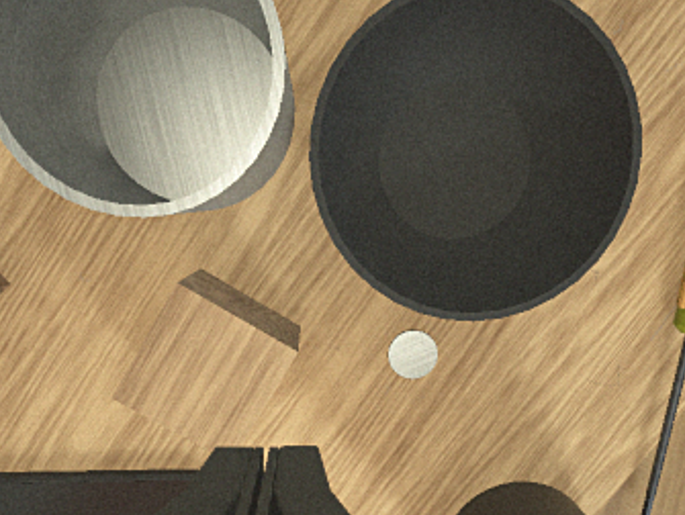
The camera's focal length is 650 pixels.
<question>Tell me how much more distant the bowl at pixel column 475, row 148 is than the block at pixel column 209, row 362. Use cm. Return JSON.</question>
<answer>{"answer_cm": 4.0}</answer>
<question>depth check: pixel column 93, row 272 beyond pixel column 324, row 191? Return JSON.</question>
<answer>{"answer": true}</answer>
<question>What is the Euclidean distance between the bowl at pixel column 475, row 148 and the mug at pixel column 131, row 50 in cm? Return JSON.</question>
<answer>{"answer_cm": 13.2}</answer>
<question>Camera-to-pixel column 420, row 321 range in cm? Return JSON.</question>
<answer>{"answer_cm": 26.5}</answer>
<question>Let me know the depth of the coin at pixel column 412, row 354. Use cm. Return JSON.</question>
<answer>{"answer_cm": 26.4}</answer>
